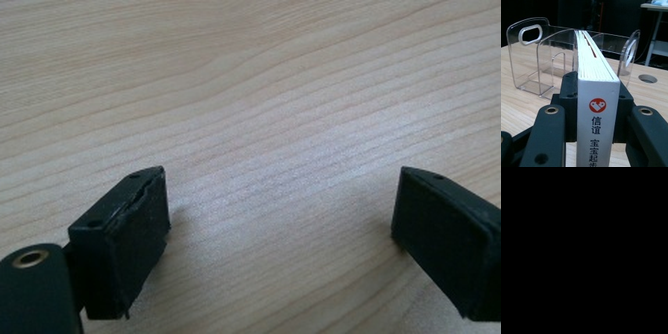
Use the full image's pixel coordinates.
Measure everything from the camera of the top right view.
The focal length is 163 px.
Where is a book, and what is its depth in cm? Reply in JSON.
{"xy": [596, 88], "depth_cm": 7.0}
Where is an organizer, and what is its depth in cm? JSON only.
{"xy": [541, 58], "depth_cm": 32.3}
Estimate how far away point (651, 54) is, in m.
1.912
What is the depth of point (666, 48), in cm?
171.3
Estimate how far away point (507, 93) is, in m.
0.371
